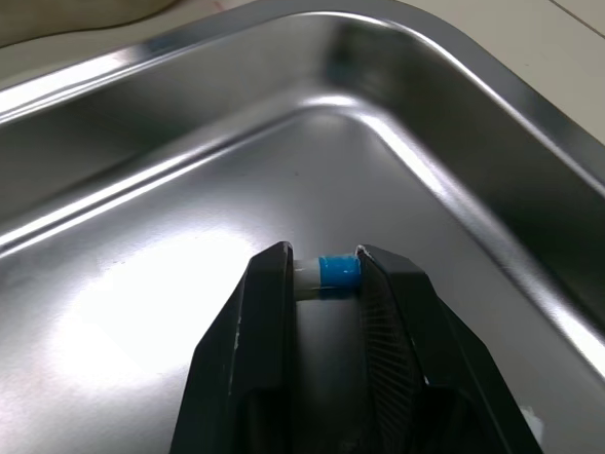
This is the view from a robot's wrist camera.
Quick sanity check: the blue-white capsule at pixel (339, 272) more than 4.4 centimetres out from the camera?
Options: Yes | No
Yes
Which of the point at (554, 425) and the point at (281, 107) is the camera farther from?
Options: the point at (281, 107) | the point at (554, 425)
the point at (281, 107)
Distance of the point at (547, 159) from the lens?
Options: 36.9 centimetres | 5.1 centimetres | 9.9 centimetres | 19.1 centimetres
9.9 centimetres
Estimate, in the real 3D scene, the distance from the blue-white capsule at pixel (339, 272) to the point at (96, 92).
Options: 3.6 centimetres | 16.7 centimetres | 7.8 centimetres
7.8 centimetres
hey which is further back, the point at (281, 340) or the point at (96, 92)
Options: the point at (96, 92) | the point at (281, 340)
the point at (96, 92)
Could you estimate how far the point at (20, 426) is from the camera?
Options: 3.8 centimetres | 8.4 centimetres
8.4 centimetres
How far from the camera would you say the point at (220, 85) is?
Options: 11.9 centimetres | 25.8 centimetres
11.9 centimetres
Could you tell me how far apart the point at (554, 425) and the point at (20, 426) really are?
Options: 5.8 centimetres | 11.9 centimetres
11.9 centimetres
